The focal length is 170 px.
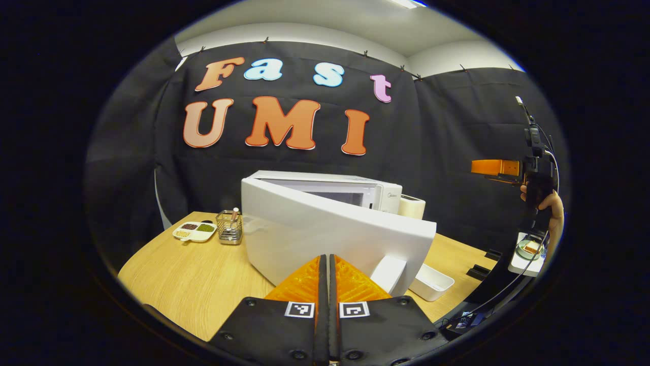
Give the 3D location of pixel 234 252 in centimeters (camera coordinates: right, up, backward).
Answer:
(-28.8, -24.2, -42.2)

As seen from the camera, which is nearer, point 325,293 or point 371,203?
point 325,293

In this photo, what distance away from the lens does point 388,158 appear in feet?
3.187

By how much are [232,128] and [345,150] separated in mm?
642

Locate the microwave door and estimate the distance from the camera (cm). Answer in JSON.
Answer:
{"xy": [335, 239], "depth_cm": 16.2}

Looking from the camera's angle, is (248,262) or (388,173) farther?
(388,173)

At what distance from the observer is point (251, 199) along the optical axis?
0.909 feet

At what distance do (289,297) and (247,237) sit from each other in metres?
0.291

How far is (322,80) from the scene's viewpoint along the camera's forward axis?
0.794m

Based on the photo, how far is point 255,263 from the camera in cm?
32.2

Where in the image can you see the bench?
[193,274]

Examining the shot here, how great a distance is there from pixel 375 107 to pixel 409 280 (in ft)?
3.525

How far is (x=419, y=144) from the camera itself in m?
0.997

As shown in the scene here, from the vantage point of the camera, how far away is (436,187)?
0.816 m

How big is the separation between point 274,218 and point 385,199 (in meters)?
0.331

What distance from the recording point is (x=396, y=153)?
981 mm

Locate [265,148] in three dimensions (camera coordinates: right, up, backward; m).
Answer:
(-0.306, 0.217, -0.782)

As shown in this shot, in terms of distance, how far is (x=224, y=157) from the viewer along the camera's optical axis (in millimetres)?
726

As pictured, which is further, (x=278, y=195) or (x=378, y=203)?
(x=378, y=203)
